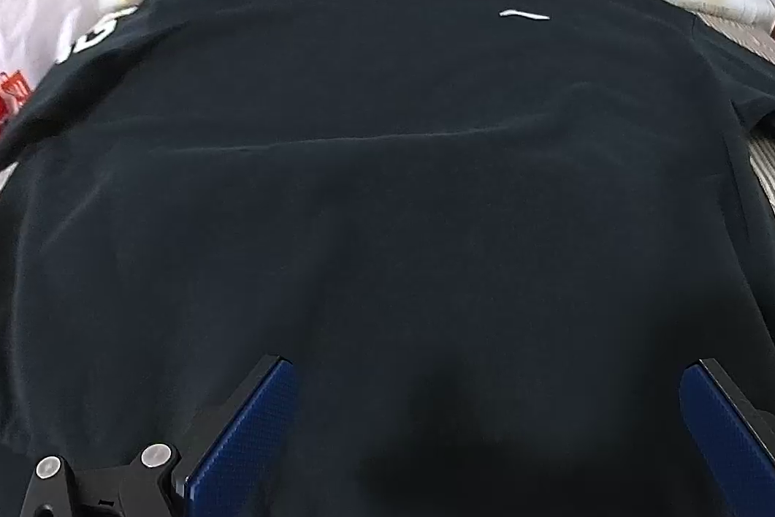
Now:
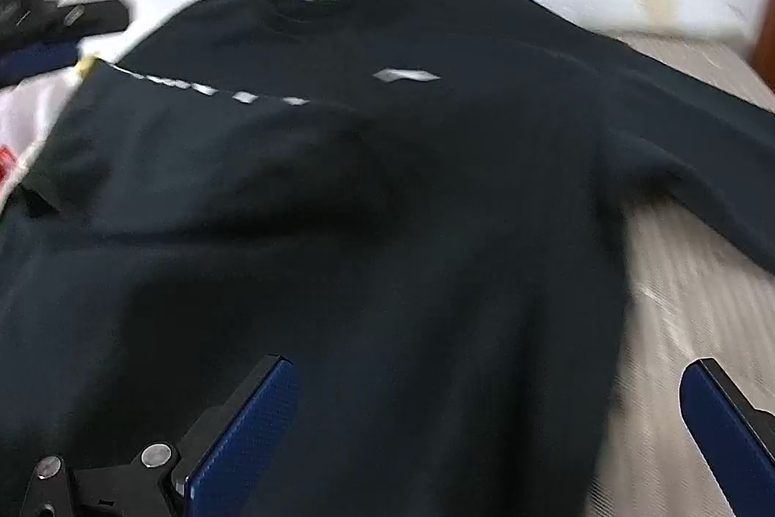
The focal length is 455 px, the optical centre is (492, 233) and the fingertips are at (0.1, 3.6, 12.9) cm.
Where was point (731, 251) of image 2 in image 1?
out of view
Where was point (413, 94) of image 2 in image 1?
[517, 37]
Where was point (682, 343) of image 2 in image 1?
out of view
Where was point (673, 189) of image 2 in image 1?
out of view
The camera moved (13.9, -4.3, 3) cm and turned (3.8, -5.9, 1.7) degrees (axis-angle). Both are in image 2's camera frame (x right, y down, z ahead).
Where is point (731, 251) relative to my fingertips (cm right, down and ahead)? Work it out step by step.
Same point in image 1: out of view, so can't triangulate
Depth: about 24.1 cm
Right of the camera: about 14.1 cm
Down from the camera: about 1.0 cm
Offset = (right, down, depth) - fingertips = (14.1, 1.0, 24.1) - (0.1, 3.6, 12.9) = (14.0, -2.6, 11.2) cm
Would the fingertips close on that exact spot? no
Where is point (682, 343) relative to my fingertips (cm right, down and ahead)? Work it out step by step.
Same point in image 1: out of view, so can't triangulate
Depth: about 20.4 cm
Right of the camera: about 9.3 cm
Down from the camera: about 5.4 cm
Offset = (right, down, depth) - fingertips = (9.3, 5.4, 20.4) - (0.1, 3.6, 12.9) = (9.2, 1.8, 7.5) cm
Would the fingertips close on that exact spot? no
